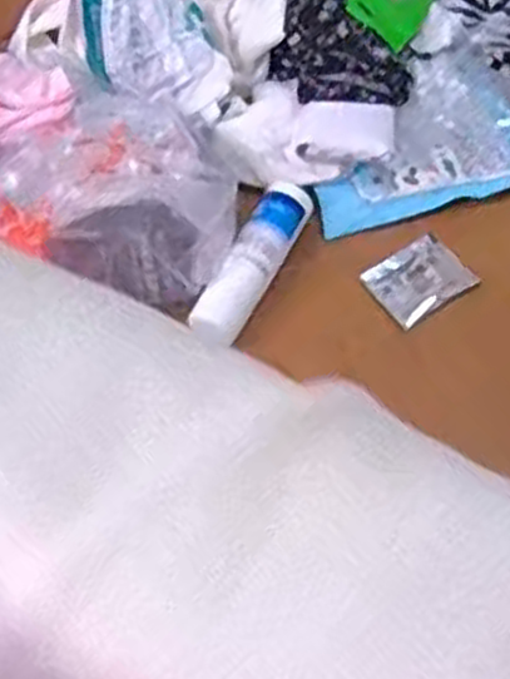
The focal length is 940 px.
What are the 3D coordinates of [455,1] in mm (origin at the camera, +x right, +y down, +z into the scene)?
(186, -314, 871)

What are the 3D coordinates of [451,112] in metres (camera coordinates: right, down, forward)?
(0.163, -0.190, 0.782)

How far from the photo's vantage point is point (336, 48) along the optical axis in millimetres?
769

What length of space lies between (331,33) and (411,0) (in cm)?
8.3

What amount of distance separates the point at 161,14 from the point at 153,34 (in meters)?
0.018

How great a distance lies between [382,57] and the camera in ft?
2.544

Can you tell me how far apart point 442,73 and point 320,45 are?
107mm

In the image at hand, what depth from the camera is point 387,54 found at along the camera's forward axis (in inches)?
30.61

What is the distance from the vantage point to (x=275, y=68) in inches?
31.41

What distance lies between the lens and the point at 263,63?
80.4 centimetres

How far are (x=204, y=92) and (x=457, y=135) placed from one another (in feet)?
0.704

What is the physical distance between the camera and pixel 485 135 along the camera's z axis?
78.8 cm

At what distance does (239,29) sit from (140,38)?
0.085 meters

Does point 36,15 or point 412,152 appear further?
point 36,15

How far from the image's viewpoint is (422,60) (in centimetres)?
78.7

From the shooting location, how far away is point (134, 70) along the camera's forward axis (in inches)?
31.11

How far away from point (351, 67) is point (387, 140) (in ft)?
0.219

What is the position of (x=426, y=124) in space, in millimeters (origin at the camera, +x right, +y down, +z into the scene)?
(141, -177, 773)

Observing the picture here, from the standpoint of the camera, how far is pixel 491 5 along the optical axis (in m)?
0.855

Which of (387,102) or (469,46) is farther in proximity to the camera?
(469,46)

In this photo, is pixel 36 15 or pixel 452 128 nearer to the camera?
pixel 452 128
